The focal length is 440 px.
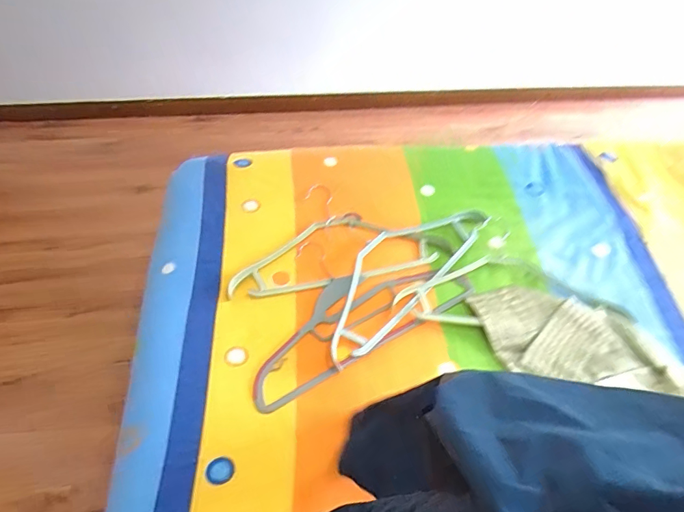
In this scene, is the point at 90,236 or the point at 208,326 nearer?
the point at 208,326

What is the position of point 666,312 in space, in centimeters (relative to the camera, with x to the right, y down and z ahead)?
(53.1, 9.3, 72.0)

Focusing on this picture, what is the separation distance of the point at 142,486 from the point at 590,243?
2.707ft

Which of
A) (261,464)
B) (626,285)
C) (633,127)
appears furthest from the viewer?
(633,127)

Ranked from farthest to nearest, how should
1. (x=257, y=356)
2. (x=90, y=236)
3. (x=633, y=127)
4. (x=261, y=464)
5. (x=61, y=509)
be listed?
(x=633, y=127) → (x=90, y=236) → (x=61, y=509) → (x=257, y=356) → (x=261, y=464)

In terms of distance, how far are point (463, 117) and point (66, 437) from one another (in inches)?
67.52

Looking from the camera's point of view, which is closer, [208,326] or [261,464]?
[261,464]

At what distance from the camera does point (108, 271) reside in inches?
52.38

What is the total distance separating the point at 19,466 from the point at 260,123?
4.249 feet

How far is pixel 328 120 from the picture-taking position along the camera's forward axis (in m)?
1.74

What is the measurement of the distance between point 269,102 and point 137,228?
69.8 centimetres

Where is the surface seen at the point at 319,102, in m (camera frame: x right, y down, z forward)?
(-0.088, -0.603, 1.722)

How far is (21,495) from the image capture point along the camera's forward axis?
101.2cm

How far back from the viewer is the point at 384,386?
0.66 meters

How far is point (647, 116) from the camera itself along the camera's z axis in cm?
170.9

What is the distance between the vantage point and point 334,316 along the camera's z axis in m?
0.71

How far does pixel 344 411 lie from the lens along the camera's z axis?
64.3 cm

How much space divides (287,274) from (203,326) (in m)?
0.16

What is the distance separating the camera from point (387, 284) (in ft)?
2.46

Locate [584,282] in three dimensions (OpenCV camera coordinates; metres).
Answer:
(0.422, 0.047, 0.765)

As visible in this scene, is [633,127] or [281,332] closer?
[281,332]

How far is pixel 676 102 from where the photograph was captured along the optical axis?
1800 millimetres

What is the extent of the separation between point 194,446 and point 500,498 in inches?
20.06
